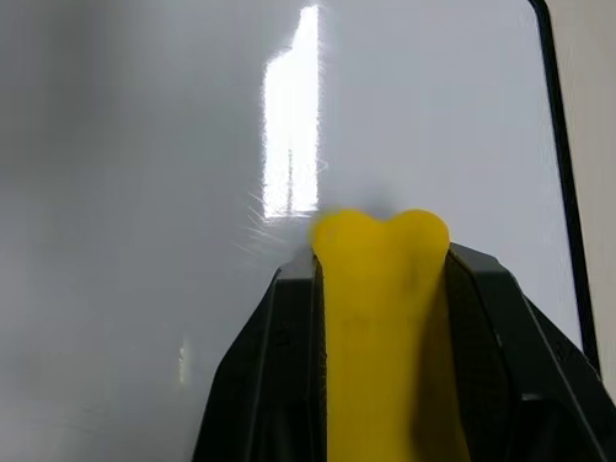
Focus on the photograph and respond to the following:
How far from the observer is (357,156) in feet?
0.39

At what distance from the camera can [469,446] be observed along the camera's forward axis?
7.7 centimetres

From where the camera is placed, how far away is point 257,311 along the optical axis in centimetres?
8.0

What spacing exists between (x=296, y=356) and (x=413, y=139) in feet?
0.24

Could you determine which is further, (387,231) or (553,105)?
(553,105)

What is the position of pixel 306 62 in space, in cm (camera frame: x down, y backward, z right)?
(-4.2, -12.0, 0.0)

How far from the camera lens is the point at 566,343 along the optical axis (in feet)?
0.23

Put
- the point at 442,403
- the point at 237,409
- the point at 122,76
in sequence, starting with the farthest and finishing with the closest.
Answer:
the point at 122,76
the point at 442,403
the point at 237,409

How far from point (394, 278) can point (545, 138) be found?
2.51 inches

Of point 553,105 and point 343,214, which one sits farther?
point 553,105

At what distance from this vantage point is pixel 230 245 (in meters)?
0.11

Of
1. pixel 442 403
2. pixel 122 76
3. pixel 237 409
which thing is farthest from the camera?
pixel 122 76

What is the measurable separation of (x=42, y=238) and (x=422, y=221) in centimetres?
7.9

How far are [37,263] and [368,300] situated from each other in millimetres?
68

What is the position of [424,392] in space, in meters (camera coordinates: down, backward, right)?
(0.028, -0.083, 0.020)

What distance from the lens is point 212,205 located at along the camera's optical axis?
0.11m

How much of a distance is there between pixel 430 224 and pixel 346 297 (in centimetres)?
2.3

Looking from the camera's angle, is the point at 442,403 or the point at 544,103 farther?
the point at 544,103

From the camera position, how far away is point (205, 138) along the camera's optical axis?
11.3 centimetres

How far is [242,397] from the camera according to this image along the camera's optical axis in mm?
63

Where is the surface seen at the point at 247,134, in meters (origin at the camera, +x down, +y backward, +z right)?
(-0.023, -0.115, -0.014)

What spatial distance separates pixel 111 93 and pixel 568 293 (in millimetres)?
116

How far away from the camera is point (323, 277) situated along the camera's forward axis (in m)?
0.09
